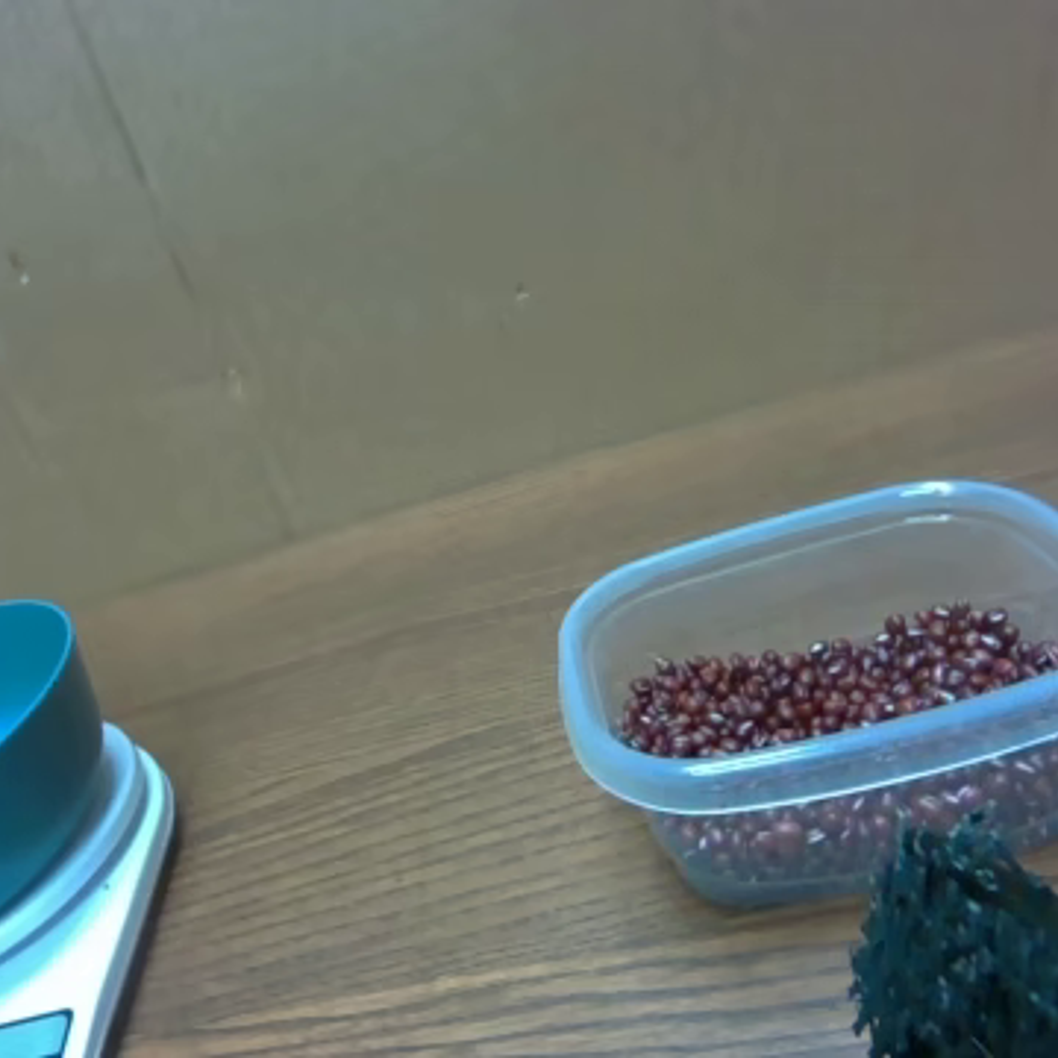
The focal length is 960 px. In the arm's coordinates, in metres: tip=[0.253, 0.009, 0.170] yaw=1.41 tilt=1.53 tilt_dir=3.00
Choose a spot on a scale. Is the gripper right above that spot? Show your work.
Scale: at (33, 980)
Where the gripper would land: below the picture
Error right in the picture ≈ -0.201 m
Error up in the picture ≈ 0.154 m
Picture right, in the arm's axes = (cos(yaw), sin(yaw)) = (cos(1.41), sin(1.41)) = (0.160, 0.987)
Picture up, in the arm's axes = (-sin(yaw), cos(yaw)) = (-0.987, 0.160)
Move = error right × picture right + error up × picture up = -0.201 × (0.160, 0.987) + 0.154 × (-0.987, 0.160) = (-0.184, -0.174) m
Goal = tip + move = (0.253, 0.009) + (-0.184, -0.174) = (0.069, -0.165) m
Length of the move = √((-0.184)² + (-0.174)²) = 0.253 m
Lined up (within 0.02 m)? 0.253 ≥ 0.02, so no
